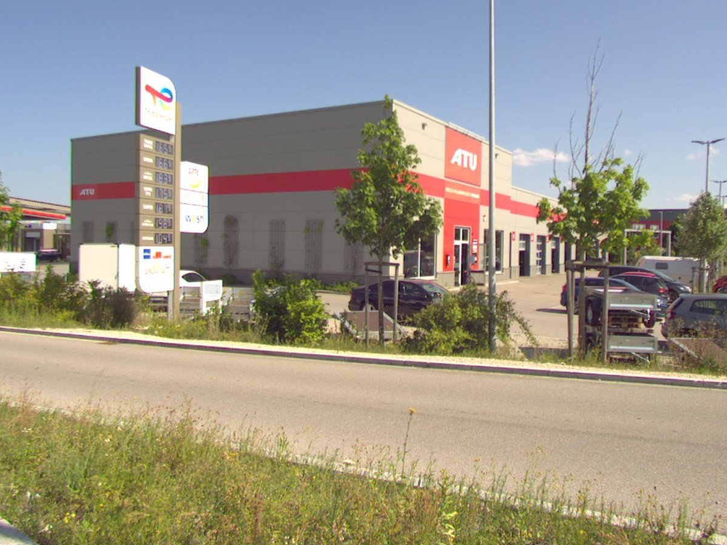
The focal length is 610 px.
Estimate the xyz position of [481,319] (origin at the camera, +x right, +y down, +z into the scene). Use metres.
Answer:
(2.26, 0.88, 11.61)

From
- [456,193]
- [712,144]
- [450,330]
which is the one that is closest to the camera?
[450,330]

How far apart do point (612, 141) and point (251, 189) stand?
2486cm

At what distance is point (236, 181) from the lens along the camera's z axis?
33.7 metres

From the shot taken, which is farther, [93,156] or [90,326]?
[93,156]

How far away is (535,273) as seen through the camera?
172ft

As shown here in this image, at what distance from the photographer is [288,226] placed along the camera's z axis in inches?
1252

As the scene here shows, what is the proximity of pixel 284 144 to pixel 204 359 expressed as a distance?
909 inches

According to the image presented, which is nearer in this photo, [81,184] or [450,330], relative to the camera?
[450,330]

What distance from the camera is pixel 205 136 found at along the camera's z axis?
34864 mm

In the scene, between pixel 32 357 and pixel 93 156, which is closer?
pixel 32 357

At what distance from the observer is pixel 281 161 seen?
3194cm

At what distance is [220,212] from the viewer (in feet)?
113

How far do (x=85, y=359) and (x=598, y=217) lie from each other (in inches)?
374

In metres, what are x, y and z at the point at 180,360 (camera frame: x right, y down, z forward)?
(-2.99, 1.40, 10.08)

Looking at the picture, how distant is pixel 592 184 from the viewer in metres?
10.8

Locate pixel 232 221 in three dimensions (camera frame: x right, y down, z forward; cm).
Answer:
(-717, -271, 3357)

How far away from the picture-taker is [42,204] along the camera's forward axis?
60.7 m

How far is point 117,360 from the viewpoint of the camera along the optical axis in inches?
402

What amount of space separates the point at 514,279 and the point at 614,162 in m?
37.3

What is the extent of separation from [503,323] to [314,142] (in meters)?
20.6

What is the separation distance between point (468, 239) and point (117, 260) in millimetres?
21168

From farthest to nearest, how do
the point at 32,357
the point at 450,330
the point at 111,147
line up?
the point at 111,147 > the point at 450,330 > the point at 32,357
